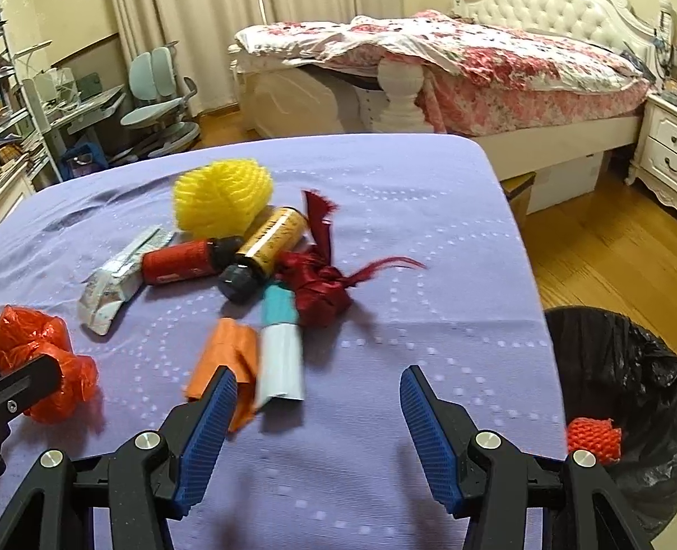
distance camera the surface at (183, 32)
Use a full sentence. The camera is separated from the surface at (183, 32) by 200.9cm.
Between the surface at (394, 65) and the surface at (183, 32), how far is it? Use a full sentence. The straight-line distance between the surface at (183, 32) and the surface at (394, 65) is 245.5cm.
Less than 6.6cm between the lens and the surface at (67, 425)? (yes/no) no
